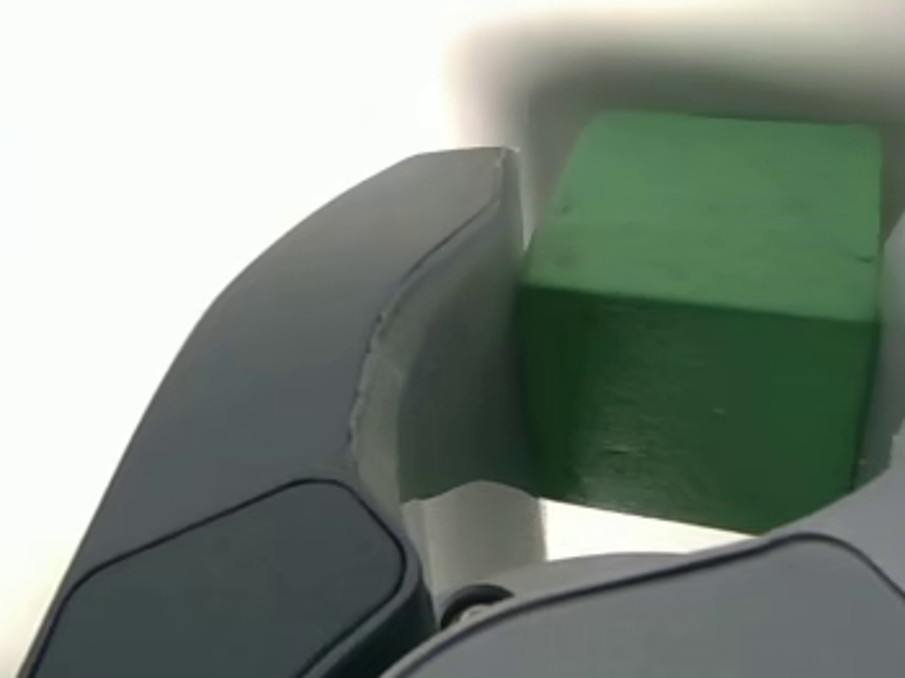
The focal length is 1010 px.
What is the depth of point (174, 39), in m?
0.165
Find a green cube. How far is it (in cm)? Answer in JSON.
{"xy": [710, 310], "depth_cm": 10.5}
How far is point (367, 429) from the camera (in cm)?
8.0
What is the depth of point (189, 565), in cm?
7.1
